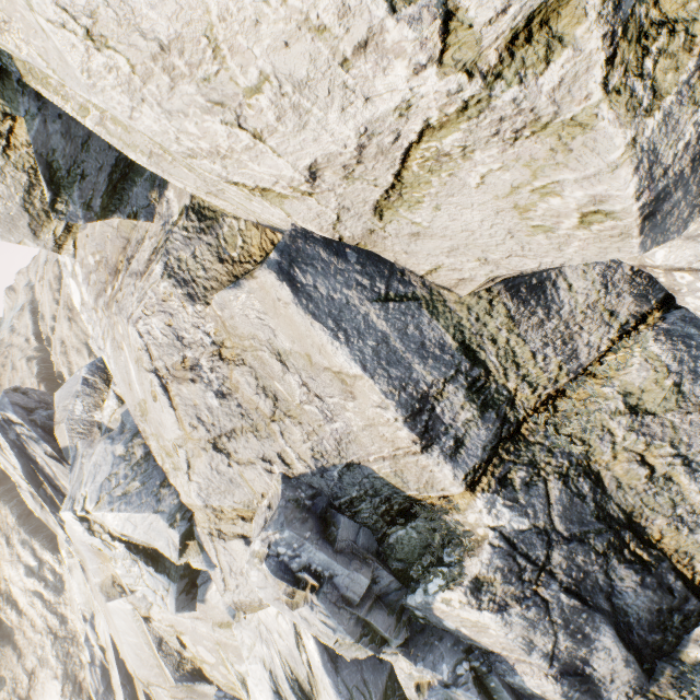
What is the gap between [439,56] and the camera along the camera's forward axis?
2668 millimetres

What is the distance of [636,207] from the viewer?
315 cm

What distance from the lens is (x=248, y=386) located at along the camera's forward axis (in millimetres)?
7723

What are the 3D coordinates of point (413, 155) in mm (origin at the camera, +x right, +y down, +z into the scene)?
(673, -2043, 3684)

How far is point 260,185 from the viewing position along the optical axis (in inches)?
193

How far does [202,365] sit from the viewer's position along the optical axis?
26.3 feet

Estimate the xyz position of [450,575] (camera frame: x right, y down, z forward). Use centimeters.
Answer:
(189, 427, 662)

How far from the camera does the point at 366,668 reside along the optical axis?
8336mm

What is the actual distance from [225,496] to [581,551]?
775 centimetres

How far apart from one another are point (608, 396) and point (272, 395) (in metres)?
6.16

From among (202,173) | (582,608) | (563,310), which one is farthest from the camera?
(582,608)

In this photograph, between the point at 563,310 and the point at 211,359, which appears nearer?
the point at 563,310

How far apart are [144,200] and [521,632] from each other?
1148 centimetres

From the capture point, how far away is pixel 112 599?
1421cm

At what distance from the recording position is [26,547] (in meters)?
22.1

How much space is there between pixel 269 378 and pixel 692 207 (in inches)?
262

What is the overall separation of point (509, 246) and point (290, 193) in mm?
3026

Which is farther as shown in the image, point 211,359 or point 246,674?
point 246,674

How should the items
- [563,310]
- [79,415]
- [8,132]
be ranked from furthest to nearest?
[79,415]
[8,132]
[563,310]

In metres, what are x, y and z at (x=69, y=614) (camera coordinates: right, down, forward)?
(-16.31, 15.35, 20.34)

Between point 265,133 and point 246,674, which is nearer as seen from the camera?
point 265,133

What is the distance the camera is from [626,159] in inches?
115

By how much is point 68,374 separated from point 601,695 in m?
29.8
